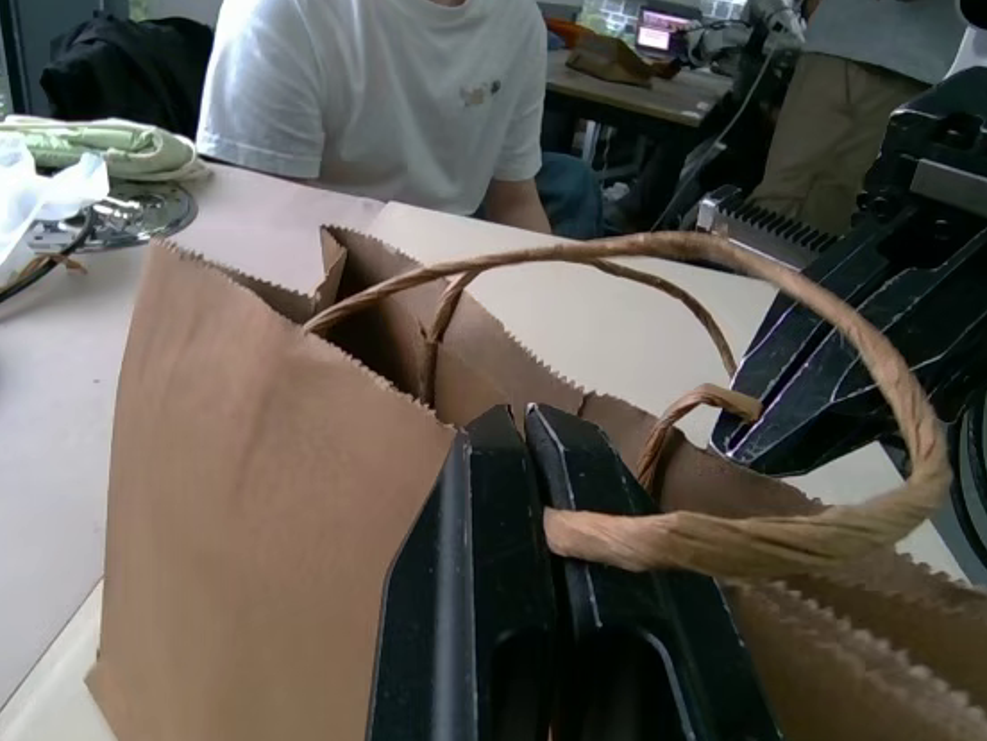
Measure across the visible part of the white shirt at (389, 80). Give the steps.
Real span: about 39.5 cm
Edge pixels: (209, 68), (543, 92)
Span in pixels = sqrt((543 - 209)^2 + (92 - 68)^2) = 335 px
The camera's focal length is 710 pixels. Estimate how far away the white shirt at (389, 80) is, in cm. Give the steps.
Depth = focal length * real span / span in pixels = 710 * 39.5 / 335 = 83.7 cm
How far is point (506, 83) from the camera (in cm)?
84.8
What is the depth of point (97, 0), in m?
0.915
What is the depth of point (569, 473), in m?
0.072
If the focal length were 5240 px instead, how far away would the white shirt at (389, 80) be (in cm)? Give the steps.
Depth = focal length * real span / span in pixels = 5240 * 39.5 / 335 = 617.9 cm
